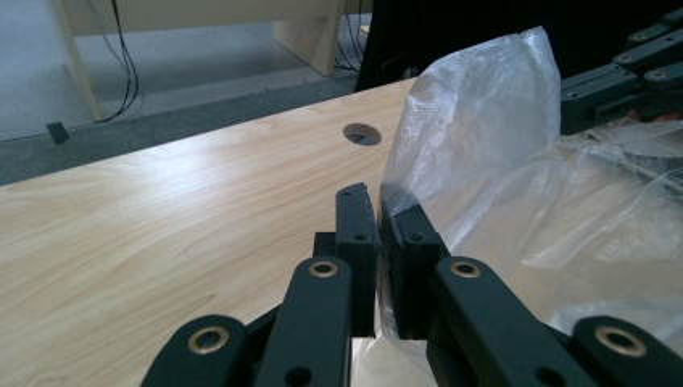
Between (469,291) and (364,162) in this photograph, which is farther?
(364,162)

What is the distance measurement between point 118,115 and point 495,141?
1656mm

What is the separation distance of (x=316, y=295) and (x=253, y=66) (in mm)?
2064

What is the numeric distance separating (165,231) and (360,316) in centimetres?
25.5

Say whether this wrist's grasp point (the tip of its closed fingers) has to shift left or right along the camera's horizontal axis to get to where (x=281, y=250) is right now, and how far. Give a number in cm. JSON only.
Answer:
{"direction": "left", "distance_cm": 6.0}

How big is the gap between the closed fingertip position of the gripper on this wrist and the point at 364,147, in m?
0.315

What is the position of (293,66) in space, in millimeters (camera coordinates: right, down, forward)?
(-275, -734, 2023)

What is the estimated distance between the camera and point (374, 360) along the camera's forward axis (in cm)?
24.0

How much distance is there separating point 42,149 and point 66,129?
12.6 cm

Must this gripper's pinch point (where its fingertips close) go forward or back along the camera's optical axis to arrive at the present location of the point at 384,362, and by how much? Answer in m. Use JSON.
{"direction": "forward", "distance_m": 0.127}

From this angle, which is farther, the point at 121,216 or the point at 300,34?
the point at 300,34

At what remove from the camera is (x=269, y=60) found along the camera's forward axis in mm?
2025

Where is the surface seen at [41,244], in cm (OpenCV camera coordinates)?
(-22.6, 3.8, 26.0)

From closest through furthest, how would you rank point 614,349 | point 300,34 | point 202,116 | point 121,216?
point 614,349 < point 121,216 < point 202,116 < point 300,34

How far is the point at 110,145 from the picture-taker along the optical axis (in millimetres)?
1295

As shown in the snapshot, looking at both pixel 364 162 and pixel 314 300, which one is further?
pixel 364 162

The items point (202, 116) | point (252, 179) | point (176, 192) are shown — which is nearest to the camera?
point (176, 192)

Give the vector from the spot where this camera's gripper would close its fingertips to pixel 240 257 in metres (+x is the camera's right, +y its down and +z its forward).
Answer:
(-0.091, 0.044, 0.168)

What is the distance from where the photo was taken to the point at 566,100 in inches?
6.76

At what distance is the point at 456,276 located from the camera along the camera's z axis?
2.71 inches

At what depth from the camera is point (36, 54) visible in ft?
5.426

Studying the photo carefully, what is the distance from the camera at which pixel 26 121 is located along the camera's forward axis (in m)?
1.309

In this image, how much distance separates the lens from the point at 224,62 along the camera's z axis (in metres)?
1.918

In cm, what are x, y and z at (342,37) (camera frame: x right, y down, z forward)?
(0.5, -90.9, 203.7)

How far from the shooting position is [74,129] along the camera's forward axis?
132.2 cm

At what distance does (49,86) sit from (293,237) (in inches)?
69.67
